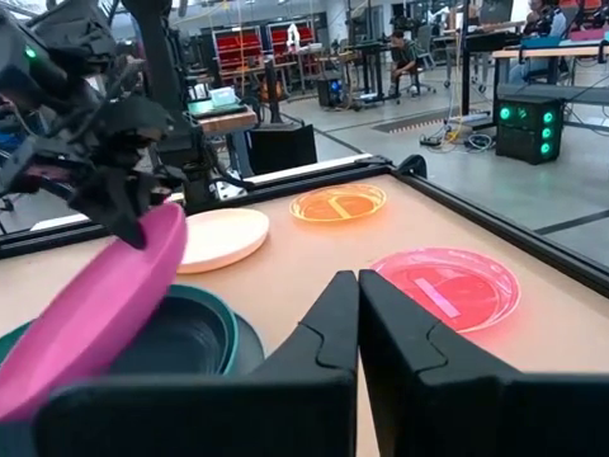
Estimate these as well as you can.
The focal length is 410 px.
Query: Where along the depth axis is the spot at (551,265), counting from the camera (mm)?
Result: 441 millimetres.
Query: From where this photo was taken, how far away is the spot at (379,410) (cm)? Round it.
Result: 8 centimetres.
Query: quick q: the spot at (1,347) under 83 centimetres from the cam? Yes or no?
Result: Yes.
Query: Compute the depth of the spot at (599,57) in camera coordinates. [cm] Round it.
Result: 241 centimetres.
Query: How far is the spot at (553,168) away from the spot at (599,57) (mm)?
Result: 794 millimetres.
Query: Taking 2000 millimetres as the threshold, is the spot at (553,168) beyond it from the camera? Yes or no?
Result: Yes.
